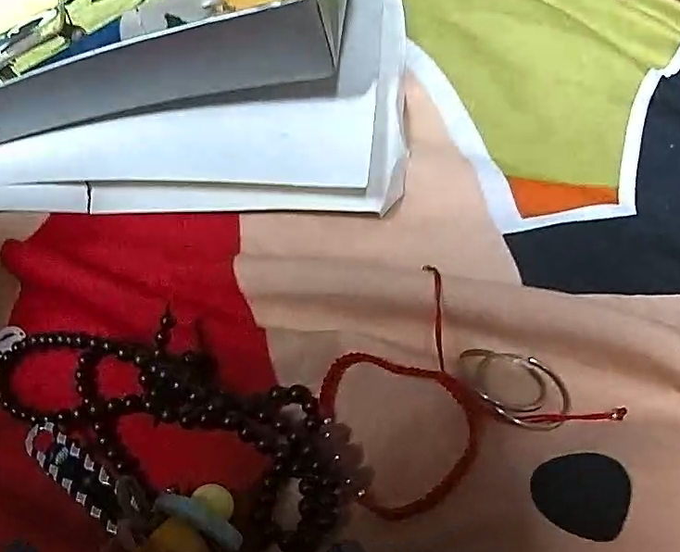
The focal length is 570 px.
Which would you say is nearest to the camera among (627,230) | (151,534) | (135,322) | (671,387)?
(151,534)

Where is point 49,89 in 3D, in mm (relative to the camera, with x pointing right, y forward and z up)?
(-116, 213, 86)

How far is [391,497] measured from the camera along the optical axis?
0.139 m

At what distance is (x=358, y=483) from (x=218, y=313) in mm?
75

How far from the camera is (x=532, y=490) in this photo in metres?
0.124

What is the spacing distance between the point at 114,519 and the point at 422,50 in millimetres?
239

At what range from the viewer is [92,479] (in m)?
0.147

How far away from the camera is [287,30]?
0.646ft

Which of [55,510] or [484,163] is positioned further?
[484,163]

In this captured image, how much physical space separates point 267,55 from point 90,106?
8.2 cm

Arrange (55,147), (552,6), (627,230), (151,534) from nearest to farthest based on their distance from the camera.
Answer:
1. (151,534)
2. (627,230)
3. (55,147)
4. (552,6)

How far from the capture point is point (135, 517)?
137 mm

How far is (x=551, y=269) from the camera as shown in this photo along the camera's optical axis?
7.88 inches

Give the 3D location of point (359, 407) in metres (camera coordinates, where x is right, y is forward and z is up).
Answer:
(0.006, 0.162, -0.038)

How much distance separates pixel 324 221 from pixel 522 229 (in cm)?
7.8

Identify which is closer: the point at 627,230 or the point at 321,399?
the point at 321,399

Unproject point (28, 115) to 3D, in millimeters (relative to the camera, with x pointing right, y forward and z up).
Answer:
(-133, 225, 80)

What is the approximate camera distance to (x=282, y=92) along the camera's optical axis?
0.231m

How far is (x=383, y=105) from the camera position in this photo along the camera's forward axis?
0.233 m

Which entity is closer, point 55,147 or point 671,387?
point 671,387

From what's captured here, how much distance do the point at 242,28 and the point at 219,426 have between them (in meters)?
0.141

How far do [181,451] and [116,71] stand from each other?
0.498ft

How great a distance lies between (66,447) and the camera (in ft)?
0.504
